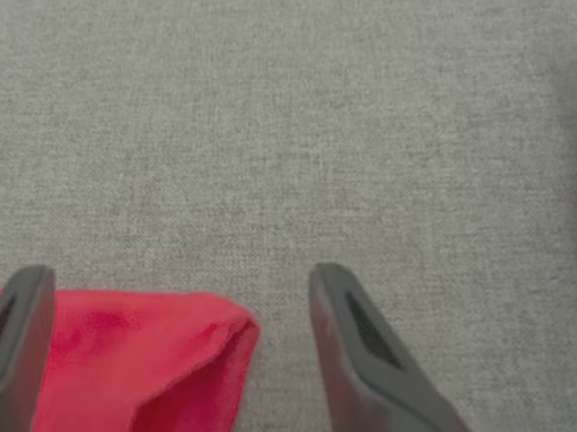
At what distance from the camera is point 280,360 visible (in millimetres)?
141

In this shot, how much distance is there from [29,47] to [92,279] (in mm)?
108

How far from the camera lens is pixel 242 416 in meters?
0.14

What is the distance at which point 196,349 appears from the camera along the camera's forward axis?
5.39 inches

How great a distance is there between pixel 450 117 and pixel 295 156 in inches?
1.66

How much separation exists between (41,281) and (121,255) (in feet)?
0.21

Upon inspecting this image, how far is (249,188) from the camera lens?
0.562 feet

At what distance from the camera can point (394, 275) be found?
15.1 centimetres

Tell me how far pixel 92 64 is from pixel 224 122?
0.06m

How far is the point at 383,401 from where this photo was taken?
0.271ft

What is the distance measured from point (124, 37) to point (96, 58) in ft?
0.04

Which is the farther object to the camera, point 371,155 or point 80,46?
point 80,46

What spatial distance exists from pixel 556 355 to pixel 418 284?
3.1cm

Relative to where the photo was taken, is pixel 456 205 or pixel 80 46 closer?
pixel 456 205

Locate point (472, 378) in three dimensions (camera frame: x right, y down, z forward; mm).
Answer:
(37, 33, 135)

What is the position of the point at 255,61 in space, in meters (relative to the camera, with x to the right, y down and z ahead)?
(-0.011, -0.048, 0.204)

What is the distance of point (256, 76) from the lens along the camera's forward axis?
0.655 ft

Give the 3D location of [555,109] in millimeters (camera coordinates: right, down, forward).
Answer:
(68, -27, 179)

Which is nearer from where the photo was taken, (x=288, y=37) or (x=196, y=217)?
(x=196, y=217)

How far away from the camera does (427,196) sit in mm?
164

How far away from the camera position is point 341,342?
92mm
